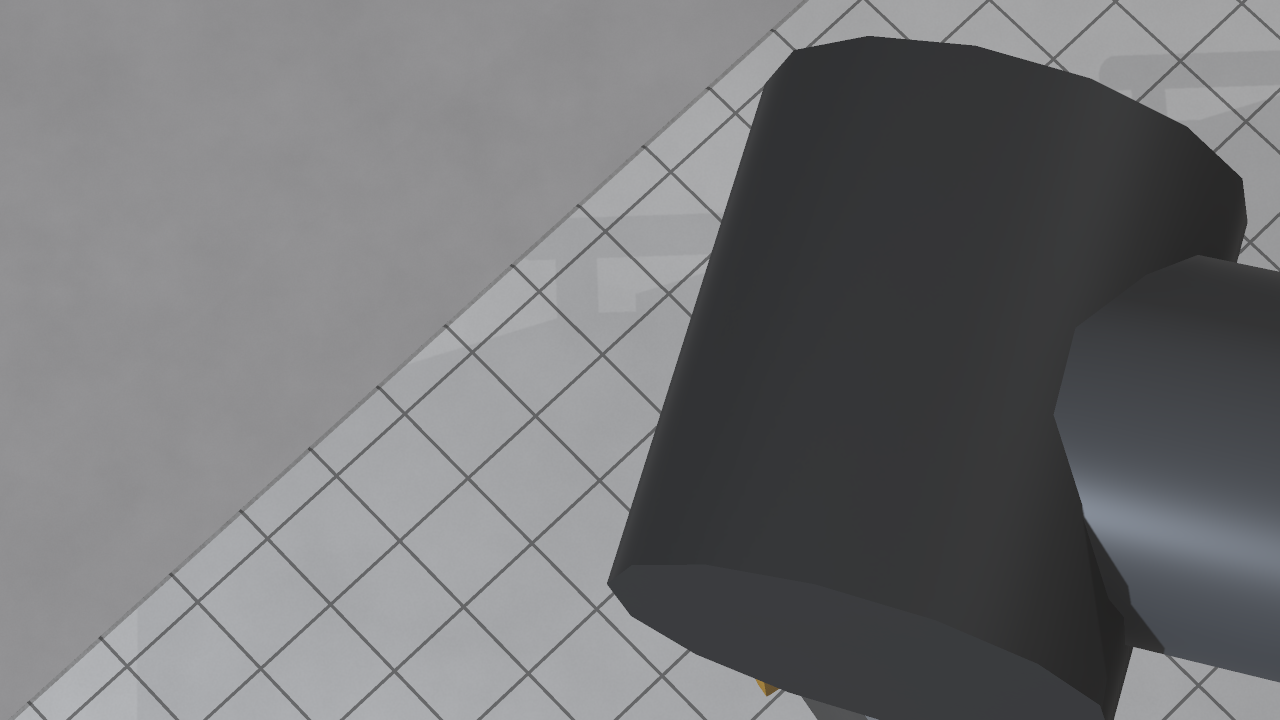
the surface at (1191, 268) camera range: 55.9 centimetres
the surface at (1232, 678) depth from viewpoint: 111.9 centimetres
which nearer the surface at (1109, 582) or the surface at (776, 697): The surface at (1109, 582)
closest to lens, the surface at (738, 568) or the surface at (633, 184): The surface at (738, 568)
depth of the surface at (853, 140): 55.9 centimetres
